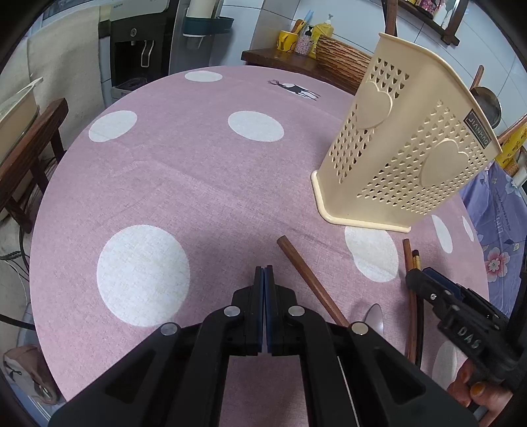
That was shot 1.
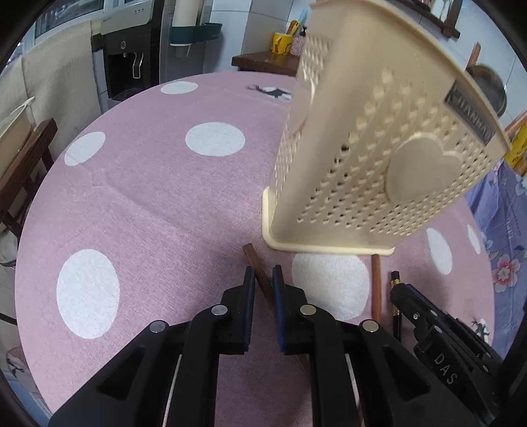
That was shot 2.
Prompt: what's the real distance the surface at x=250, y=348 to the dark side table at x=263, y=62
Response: About 70.4 cm.

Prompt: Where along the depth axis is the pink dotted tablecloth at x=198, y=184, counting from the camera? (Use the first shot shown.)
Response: It's 15.8 cm away.

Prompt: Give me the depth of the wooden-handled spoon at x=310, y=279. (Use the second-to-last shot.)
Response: It's 13.5 cm away.

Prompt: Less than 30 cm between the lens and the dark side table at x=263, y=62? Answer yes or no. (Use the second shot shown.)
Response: No.

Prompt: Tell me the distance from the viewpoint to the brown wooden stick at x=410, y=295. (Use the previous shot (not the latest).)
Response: The depth is 14.4 cm.

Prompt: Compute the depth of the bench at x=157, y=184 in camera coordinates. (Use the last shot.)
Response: Close to 16.3 cm.

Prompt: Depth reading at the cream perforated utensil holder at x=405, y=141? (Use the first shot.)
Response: I'd estimate 9.2 cm.

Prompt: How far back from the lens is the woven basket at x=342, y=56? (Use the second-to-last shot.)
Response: That's 45.2 cm.

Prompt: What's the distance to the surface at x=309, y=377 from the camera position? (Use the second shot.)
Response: Approximately 10.1 cm.

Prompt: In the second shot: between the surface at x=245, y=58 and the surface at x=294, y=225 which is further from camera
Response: The surface at x=245, y=58.

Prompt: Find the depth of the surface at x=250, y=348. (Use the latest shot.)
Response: It's roughly 10.8 cm from the lens.

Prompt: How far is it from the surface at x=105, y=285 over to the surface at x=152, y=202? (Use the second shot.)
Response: Best guess: 7.9 cm.

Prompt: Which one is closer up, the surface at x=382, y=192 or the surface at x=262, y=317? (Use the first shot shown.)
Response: The surface at x=262, y=317 is in front.

